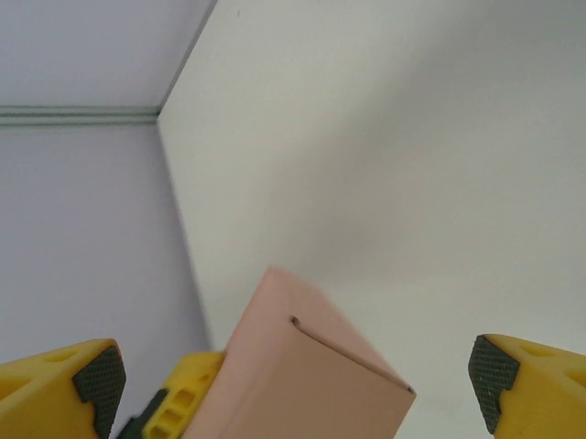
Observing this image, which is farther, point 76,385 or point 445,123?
point 445,123

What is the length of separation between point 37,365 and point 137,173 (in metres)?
0.75

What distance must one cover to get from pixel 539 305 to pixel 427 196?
110 millimetres

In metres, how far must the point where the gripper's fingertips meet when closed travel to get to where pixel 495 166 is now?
0.22

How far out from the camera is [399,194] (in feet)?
1.03

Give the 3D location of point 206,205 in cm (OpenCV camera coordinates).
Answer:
(-17.1, -2.6, 69.2)

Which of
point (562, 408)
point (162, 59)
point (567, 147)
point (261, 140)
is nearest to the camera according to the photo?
point (562, 408)

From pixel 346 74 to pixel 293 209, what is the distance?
0.18 meters

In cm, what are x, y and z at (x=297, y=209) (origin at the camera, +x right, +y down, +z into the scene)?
(0.3, -1.1, 44.7)

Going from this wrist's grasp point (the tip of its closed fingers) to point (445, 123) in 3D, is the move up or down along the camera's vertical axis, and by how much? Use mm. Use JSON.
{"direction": "up", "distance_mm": 108}

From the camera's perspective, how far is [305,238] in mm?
443

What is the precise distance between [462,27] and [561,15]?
5.9 centimetres

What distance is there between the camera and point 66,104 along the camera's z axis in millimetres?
691

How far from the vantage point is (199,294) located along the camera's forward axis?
0.78m

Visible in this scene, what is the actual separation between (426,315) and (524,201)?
131 millimetres

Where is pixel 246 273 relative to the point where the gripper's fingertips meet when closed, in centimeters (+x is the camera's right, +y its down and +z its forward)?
(-8.1, 5.6, 50.1)

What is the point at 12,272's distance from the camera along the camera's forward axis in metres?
0.60

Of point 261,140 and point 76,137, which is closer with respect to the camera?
point 261,140

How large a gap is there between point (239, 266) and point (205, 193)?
0.549 ft

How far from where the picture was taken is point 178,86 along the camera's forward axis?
0.71 metres

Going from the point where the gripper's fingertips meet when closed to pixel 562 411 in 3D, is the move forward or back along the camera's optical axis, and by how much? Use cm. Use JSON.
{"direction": "back", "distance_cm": 3.0}

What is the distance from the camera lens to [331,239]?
1.316 ft

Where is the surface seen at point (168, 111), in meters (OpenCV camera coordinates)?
(-0.276, -0.237, 0.781)

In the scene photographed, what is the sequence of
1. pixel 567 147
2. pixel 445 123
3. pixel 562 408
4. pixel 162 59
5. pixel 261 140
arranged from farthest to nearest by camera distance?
pixel 162 59
pixel 261 140
pixel 445 123
pixel 567 147
pixel 562 408

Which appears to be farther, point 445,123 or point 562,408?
point 445,123

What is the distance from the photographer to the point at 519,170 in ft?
0.77

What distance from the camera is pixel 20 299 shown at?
1.952 feet
